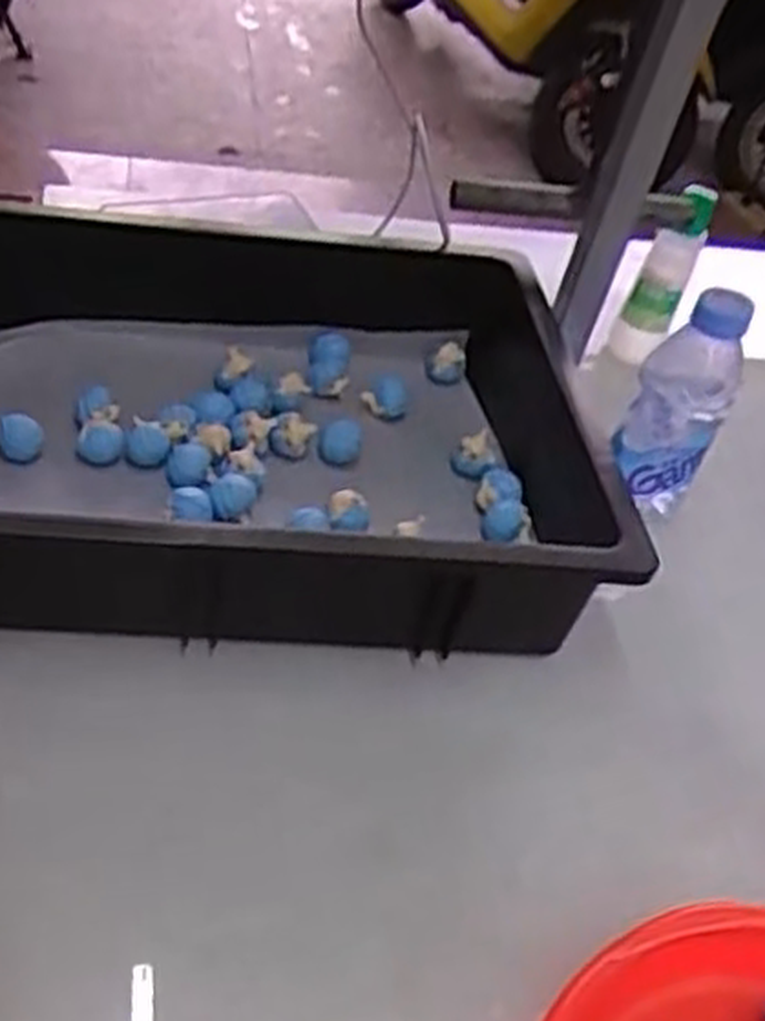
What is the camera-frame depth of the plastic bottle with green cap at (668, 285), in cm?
78.5
